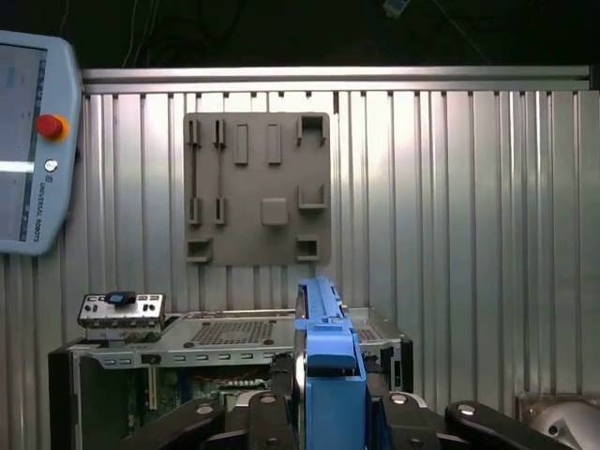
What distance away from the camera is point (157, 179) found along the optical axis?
1.749 ft

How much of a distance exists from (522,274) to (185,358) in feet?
1.591

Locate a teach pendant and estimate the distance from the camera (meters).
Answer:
(28, 140), 0.495 meters

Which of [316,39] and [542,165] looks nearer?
[542,165]

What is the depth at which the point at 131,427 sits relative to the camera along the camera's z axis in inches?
20.17

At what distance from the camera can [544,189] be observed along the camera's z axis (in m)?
0.548

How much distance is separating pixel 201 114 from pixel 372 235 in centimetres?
30.2

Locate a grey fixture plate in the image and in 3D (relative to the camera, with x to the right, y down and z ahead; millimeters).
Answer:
[258,187], at (-59, -59, 530)

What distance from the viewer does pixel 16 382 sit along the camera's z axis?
528mm

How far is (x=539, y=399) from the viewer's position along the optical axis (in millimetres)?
545

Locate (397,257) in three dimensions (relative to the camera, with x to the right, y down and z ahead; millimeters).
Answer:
(142, 41, 542)

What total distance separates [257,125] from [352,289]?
27.3cm

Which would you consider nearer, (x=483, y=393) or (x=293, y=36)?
(x=483, y=393)

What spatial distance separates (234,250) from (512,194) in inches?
16.43

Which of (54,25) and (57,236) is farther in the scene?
(54,25)

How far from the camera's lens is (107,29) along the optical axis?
137.2 centimetres

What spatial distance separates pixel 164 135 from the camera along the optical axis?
1.749ft

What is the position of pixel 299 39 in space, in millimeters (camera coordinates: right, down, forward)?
(-1, -699, 1358)

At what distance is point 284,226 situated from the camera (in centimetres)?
53.2
